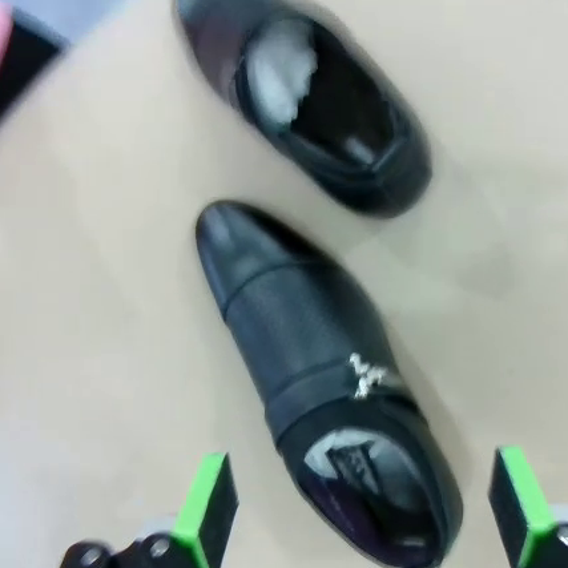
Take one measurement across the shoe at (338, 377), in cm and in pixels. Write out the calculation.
Actual size ≈ 8.4 cm
Opposite edges: (264, 412), (391, 354)
Apparent size = √((391 - 264)² + (412 - 354)²) = 140 px
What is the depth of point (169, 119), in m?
0.333
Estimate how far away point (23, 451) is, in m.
0.384
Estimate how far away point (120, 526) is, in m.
0.377
